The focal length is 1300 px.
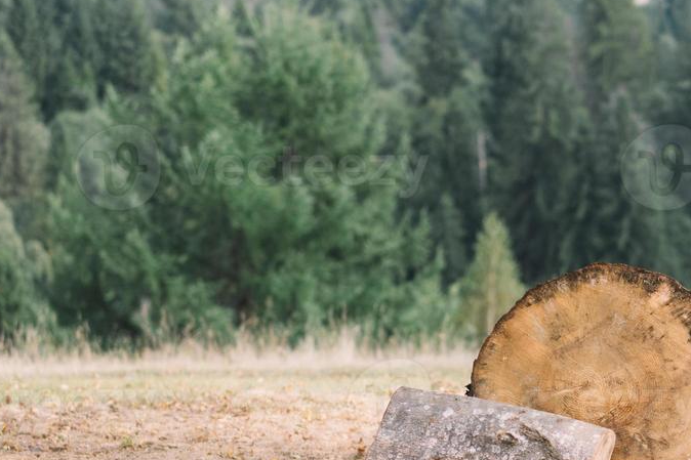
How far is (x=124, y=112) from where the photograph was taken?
131 ft

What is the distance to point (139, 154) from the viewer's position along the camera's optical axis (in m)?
37.6

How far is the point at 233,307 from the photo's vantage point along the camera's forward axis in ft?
109

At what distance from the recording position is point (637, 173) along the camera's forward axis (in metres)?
62.7

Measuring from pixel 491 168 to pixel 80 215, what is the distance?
35986mm

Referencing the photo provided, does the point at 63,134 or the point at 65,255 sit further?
the point at 63,134

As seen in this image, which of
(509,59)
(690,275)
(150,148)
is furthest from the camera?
(509,59)

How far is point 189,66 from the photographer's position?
108 feet

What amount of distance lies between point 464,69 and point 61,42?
24.1 meters

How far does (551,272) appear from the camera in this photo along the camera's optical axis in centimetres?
6583

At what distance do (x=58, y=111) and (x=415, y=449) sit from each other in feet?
241

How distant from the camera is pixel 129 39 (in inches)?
3094

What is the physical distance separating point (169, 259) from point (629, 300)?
2717 centimetres

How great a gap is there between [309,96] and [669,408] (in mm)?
27319

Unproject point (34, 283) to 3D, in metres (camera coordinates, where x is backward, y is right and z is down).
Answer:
(-48.03, -11.16, 1.91)

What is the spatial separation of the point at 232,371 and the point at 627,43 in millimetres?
66202

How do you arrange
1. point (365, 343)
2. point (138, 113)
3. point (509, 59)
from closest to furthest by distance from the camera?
point (365, 343)
point (138, 113)
point (509, 59)

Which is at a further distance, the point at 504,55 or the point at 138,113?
the point at 504,55

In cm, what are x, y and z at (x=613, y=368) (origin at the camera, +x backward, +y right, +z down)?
(-598, 125, 65)

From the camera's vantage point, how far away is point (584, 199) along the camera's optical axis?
64107 mm

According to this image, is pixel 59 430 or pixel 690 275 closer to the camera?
pixel 59 430

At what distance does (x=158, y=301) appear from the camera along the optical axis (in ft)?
108

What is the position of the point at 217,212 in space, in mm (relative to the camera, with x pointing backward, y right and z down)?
(-32186, -3103, -433)
